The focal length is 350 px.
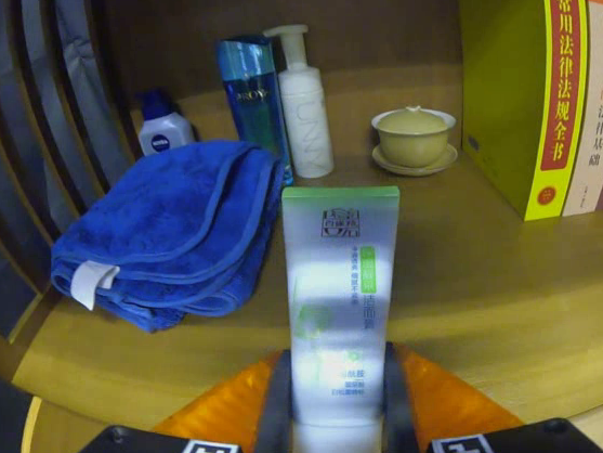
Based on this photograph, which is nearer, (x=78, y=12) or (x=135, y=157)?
(x=78, y=12)

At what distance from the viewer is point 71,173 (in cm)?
30.6

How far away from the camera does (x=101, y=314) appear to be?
25.0 centimetres

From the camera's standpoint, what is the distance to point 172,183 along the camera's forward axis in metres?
0.252

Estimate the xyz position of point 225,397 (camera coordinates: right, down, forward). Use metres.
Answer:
(-0.027, 0.065, 0.103)

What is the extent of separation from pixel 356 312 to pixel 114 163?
1.245ft

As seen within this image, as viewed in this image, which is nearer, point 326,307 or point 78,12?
point 326,307

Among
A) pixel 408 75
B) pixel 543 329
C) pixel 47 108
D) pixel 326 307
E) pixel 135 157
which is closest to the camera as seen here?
pixel 326 307

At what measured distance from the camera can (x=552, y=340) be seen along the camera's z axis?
6.23 inches

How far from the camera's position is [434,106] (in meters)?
0.360

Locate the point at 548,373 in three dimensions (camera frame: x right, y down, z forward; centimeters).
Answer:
(13.1, 9.5, 14.2)

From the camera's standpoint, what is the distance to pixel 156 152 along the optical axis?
0.381 metres

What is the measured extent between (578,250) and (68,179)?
0.464 meters

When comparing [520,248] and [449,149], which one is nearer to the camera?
[520,248]

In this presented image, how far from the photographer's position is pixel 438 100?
1.162 feet

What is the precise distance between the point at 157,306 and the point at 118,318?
71mm

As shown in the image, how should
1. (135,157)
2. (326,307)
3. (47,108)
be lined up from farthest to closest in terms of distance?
(135,157)
(47,108)
(326,307)

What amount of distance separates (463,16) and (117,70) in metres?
0.409

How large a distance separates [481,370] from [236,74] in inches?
12.67

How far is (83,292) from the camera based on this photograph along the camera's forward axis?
216mm

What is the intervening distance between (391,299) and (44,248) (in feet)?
0.996

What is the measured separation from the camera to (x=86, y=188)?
329 mm

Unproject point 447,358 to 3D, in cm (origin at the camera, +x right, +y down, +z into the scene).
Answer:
(7.9, 8.5, 17.2)
